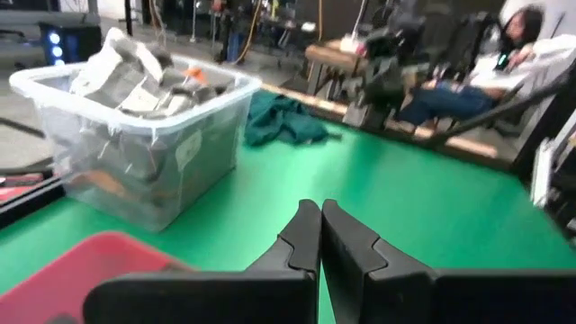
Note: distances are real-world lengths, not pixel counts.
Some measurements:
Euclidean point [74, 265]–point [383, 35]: 58.2 centimetres
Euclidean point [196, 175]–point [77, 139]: 13.5 centimetres
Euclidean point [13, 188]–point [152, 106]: 104.9 centimetres
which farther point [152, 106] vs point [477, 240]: point [477, 240]
